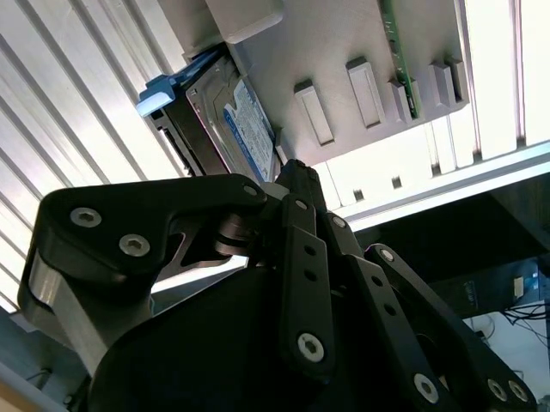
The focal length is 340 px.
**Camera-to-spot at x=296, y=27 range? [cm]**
26.5

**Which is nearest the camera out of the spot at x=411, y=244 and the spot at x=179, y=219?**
spot at x=179, y=219

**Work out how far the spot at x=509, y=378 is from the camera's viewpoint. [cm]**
8.1

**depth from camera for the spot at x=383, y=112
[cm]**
29.5

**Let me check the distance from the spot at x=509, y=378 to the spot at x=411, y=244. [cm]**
122.7

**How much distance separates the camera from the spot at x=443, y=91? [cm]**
27.8

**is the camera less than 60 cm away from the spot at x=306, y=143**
yep

